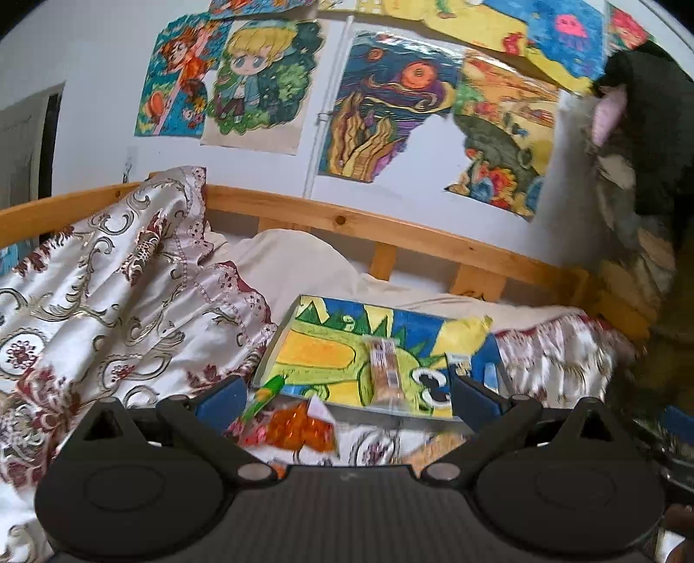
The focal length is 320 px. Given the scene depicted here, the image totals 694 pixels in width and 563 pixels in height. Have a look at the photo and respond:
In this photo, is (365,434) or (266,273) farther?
(266,273)

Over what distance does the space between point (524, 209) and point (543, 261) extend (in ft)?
0.474

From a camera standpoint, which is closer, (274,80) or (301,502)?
(301,502)

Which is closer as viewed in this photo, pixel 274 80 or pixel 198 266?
pixel 198 266

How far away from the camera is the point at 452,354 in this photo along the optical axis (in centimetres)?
52.4

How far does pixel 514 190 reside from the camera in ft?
2.151

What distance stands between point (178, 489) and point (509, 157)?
0.799m

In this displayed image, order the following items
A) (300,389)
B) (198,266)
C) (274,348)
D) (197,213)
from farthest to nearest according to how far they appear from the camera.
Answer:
1. (197,213)
2. (198,266)
3. (274,348)
4. (300,389)

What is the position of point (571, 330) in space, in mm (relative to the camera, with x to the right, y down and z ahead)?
(423, 55, 507)

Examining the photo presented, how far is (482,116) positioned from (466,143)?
3.11 inches

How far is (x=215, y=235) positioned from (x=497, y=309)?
60.4cm

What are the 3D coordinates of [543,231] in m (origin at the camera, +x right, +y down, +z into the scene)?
(0.480, -0.173, 0.681)

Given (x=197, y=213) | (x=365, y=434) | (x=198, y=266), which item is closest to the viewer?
(x=365, y=434)

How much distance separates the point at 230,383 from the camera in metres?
0.125

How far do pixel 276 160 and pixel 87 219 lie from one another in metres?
0.438

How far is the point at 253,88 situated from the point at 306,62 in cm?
14.0

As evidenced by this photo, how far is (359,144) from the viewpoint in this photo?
65.6cm

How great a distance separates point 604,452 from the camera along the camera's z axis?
5.2cm

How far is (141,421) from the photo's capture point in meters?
0.077

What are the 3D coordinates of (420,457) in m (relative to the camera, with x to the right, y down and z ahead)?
(0.078, 0.172, 0.320)

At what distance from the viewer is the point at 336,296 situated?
23.83 inches

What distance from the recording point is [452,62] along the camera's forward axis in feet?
1.832

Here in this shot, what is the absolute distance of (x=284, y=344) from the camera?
502mm
